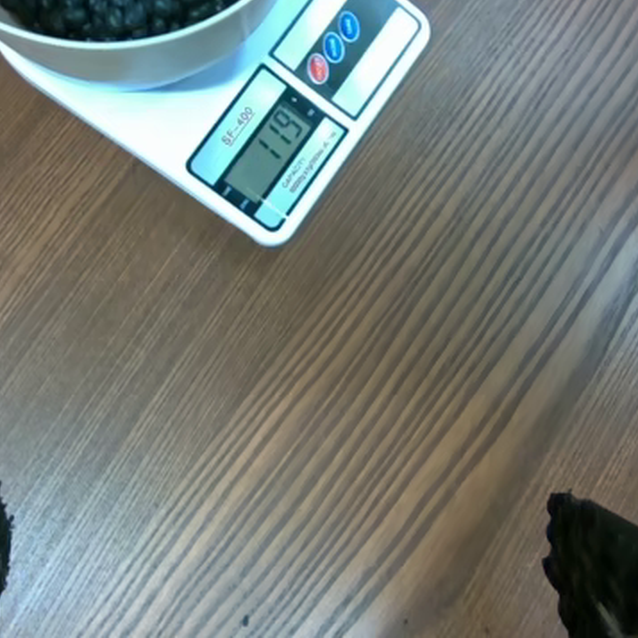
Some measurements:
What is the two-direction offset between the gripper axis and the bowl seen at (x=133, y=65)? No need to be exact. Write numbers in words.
left by six centimetres, up by six centimetres
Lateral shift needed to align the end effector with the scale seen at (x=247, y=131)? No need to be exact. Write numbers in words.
left by two centimetres
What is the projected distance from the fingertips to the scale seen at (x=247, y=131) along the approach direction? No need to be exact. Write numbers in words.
twenty-three centimetres
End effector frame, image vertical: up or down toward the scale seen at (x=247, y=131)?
up
